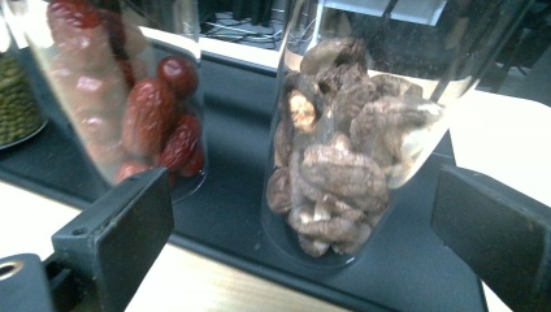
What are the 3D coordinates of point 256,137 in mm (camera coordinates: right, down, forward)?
(-18, -19, 281)

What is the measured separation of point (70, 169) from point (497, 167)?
407 mm

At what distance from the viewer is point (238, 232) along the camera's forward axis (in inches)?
8.06

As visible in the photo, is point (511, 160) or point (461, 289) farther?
point (511, 160)

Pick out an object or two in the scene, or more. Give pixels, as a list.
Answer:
- mushroom jar (345, 150)

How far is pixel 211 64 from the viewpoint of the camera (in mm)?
376

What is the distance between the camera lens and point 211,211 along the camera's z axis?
21.5 cm

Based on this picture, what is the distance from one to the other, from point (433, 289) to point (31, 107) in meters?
0.341

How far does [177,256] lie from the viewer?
188 millimetres

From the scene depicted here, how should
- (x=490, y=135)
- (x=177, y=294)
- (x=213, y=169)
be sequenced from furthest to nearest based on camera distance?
(x=490, y=135) > (x=213, y=169) > (x=177, y=294)

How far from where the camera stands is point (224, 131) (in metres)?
0.282

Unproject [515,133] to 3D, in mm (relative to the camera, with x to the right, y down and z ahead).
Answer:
(303, -29, 353)

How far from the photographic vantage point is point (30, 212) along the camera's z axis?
0.650 ft

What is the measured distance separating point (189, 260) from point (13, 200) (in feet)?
0.452

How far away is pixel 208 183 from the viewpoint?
23.2 centimetres

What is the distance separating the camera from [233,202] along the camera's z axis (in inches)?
8.76

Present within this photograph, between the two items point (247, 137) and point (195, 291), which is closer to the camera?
point (195, 291)

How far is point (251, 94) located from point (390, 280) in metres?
0.239
